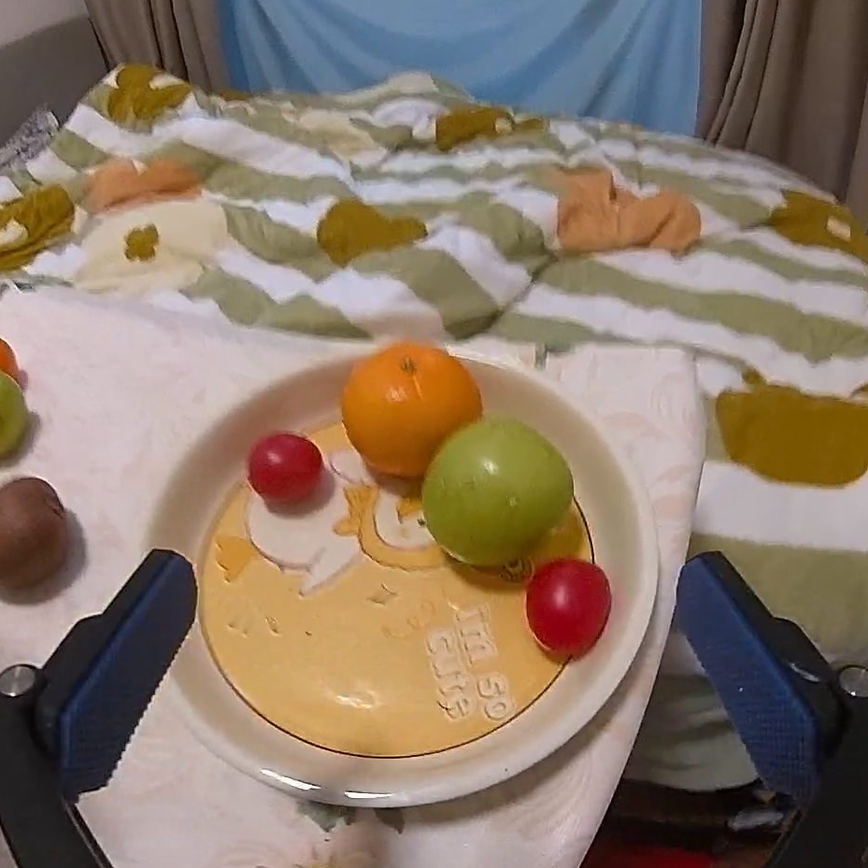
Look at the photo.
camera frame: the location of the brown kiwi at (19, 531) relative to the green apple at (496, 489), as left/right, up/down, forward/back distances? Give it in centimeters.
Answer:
left: 20.9, then down: 2.9, then forward: 1.0
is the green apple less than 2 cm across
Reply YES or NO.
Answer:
NO
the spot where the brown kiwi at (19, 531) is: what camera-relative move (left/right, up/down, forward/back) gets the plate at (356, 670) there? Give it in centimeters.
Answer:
left: 15.9, then up: 4.0, then forward: 1.2
